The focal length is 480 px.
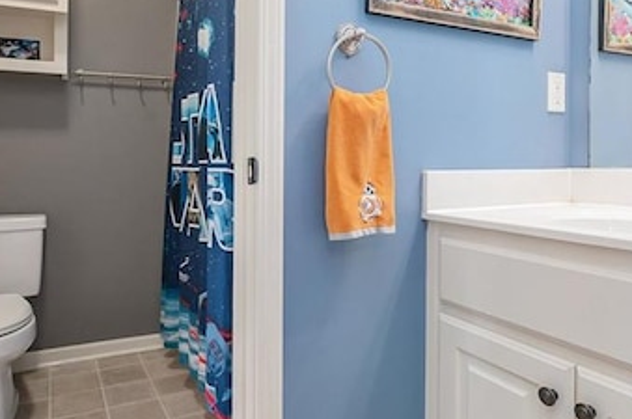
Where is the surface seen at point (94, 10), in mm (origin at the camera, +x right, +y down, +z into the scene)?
(-1093, -979, 2134)

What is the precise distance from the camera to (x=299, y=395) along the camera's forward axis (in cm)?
116

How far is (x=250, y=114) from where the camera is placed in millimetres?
1037

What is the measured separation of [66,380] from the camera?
214 centimetres

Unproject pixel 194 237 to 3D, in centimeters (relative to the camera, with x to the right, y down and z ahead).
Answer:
(-49, 10, 187)

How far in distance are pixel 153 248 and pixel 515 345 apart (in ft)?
6.06

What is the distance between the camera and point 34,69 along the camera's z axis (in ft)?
6.30

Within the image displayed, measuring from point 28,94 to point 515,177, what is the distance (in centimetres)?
203

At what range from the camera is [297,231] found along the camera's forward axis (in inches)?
43.5

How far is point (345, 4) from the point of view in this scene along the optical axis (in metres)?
1.09

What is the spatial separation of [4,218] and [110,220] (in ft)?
1.60

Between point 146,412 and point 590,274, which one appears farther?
point 146,412

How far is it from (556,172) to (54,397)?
6.77 feet

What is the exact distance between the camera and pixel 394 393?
4.25 ft

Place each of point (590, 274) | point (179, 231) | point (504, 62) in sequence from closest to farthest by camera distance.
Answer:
point (590, 274) → point (504, 62) → point (179, 231)

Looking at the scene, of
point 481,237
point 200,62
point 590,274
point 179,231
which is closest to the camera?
point 590,274

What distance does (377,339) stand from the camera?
1.25 metres

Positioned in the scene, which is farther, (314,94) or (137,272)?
(137,272)

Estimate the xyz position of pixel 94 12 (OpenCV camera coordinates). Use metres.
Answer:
(-1.09, -0.97, 2.14)

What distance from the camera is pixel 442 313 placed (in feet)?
4.21

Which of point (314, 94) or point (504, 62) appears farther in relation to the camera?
point (504, 62)

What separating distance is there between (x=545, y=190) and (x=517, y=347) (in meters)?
0.59

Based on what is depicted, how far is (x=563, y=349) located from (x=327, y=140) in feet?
2.04
